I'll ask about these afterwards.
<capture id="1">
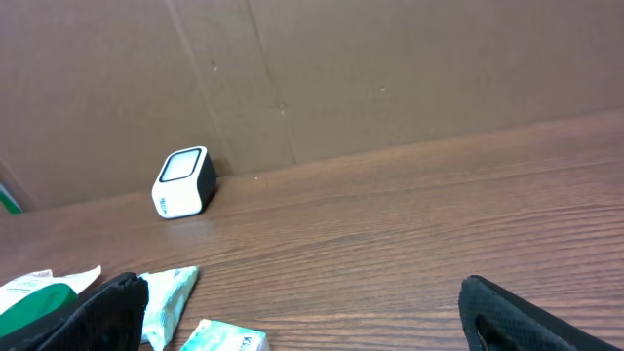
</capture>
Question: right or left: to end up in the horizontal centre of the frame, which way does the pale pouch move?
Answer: right

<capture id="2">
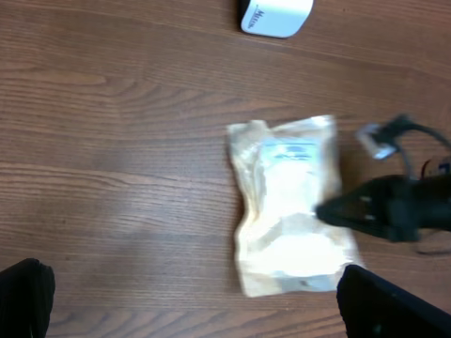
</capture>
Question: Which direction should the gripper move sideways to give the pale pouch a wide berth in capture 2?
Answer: left

